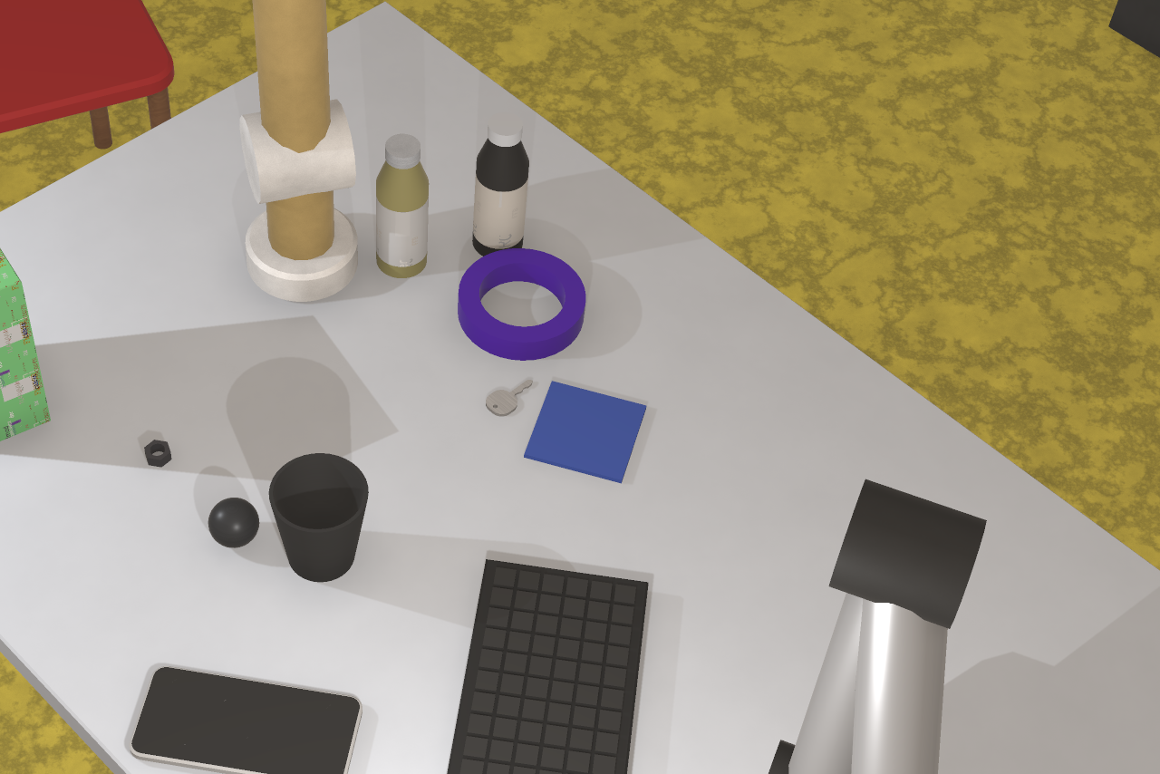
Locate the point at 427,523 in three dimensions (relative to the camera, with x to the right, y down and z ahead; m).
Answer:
(-0.123, 0.110, 1.548)

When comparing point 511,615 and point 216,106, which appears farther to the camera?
point 216,106

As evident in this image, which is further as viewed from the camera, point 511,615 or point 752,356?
point 752,356

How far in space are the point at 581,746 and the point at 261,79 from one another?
1.923ft

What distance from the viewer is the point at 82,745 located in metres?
2.367

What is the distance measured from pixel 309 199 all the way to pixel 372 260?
0.124 meters

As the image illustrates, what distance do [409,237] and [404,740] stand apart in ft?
1.546

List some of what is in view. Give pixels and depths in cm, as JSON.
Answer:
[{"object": "phone", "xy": [244, 725], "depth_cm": 140.8}, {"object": "key", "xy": [505, 400], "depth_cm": 163.3}]

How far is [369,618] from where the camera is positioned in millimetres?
1486

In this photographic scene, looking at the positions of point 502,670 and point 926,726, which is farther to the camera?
point 502,670

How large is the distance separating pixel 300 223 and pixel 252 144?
0.315ft

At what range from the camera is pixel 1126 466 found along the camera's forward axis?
278.7 centimetres

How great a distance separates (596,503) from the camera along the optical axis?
157.4 cm

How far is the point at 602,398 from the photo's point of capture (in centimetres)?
164.1

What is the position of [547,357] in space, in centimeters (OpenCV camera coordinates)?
(-2.8, -2.6, 167.2)

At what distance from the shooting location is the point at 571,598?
1492 millimetres

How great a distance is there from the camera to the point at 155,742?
1394 mm

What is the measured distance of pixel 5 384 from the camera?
59.98 inches
